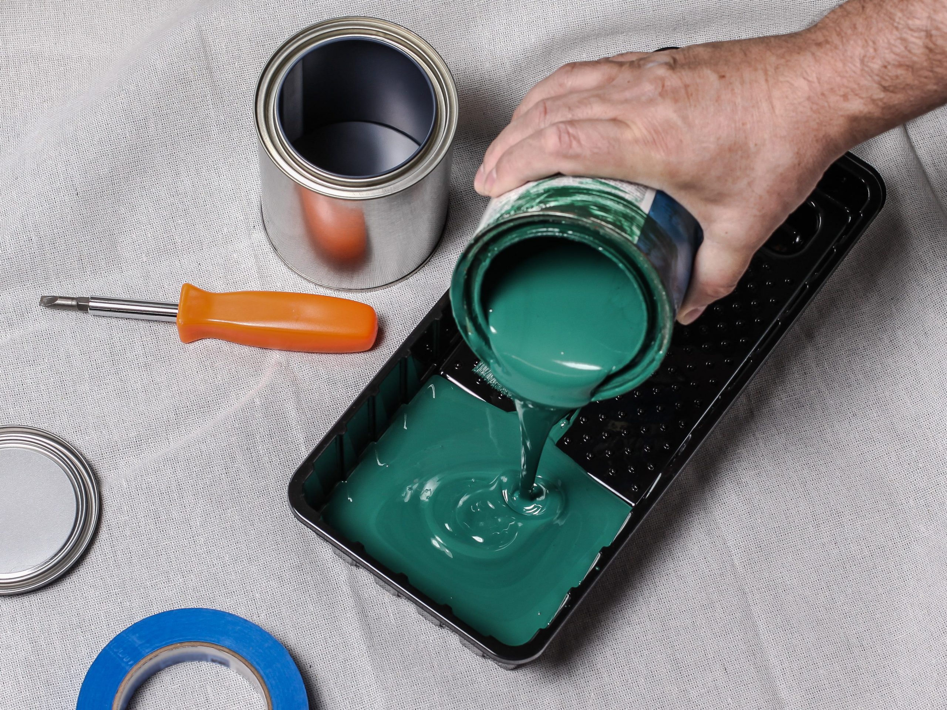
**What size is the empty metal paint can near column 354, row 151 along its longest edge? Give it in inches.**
5 in

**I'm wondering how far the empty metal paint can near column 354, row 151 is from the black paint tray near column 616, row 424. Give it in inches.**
8 in

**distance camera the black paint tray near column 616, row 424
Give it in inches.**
30 in

